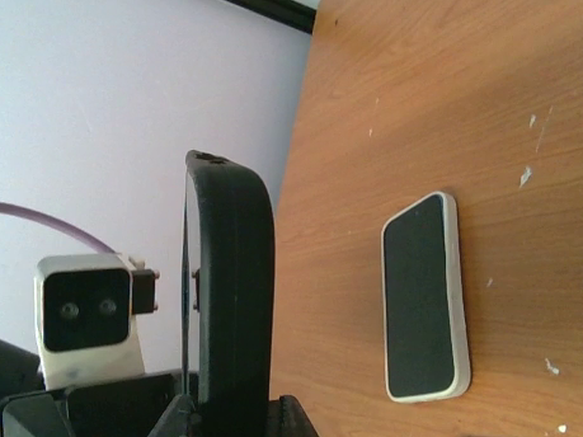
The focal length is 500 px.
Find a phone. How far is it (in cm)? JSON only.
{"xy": [427, 369], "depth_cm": 33.7}
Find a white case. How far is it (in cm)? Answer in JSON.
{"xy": [461, 381], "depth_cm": 31.2}
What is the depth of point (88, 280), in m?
0.23
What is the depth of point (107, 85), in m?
0.73
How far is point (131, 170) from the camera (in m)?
0.74
